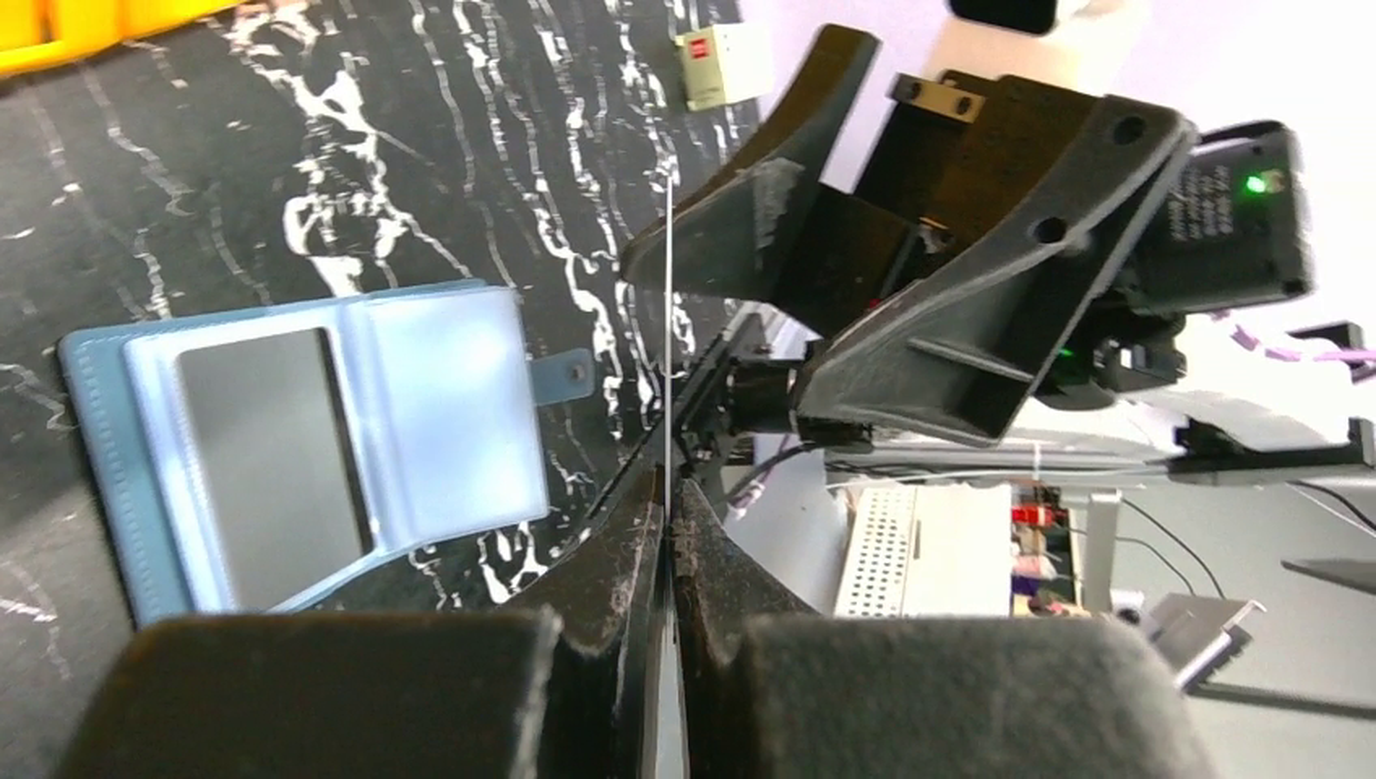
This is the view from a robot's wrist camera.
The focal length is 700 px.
Query: Set the gripper width for the card holder at <432, 377>: how wide is it (meters)?
Result: 0.098
Query: Please estimate the real-world length of the card holder at <432, 377>, taking its longest visible dimension. Use meters.
Result: 0.169
